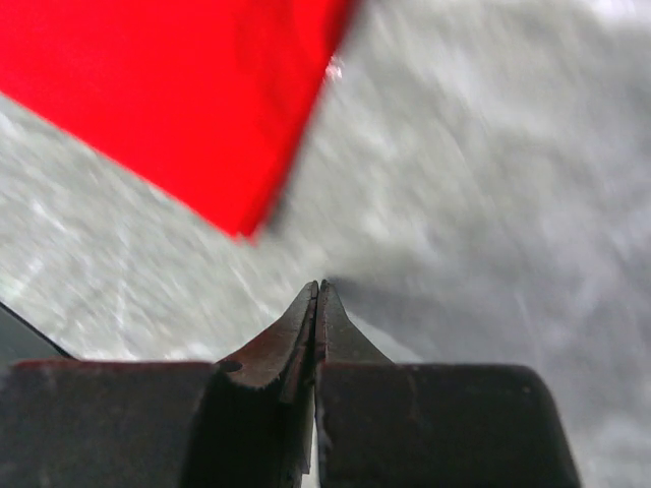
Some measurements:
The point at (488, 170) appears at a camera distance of 11cm.
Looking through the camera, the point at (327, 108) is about 12cm away.
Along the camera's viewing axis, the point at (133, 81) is 14cm out.
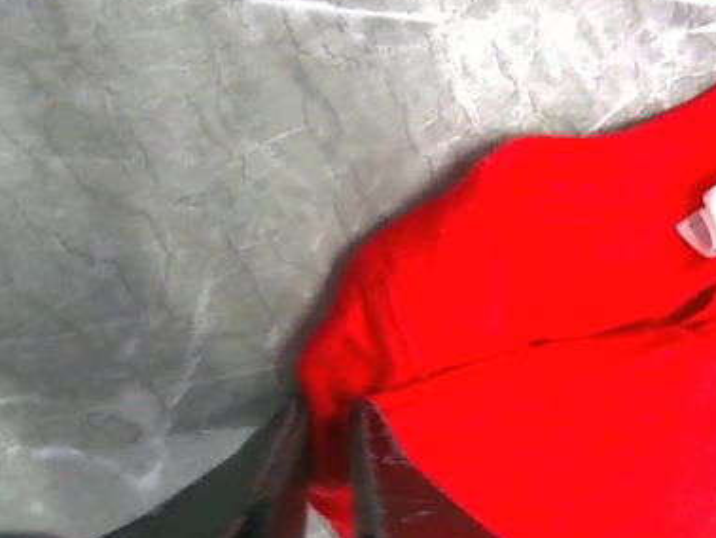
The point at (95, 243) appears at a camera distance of 12cm.
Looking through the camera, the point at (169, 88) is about 12cm away.
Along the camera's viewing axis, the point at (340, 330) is 14cm out.
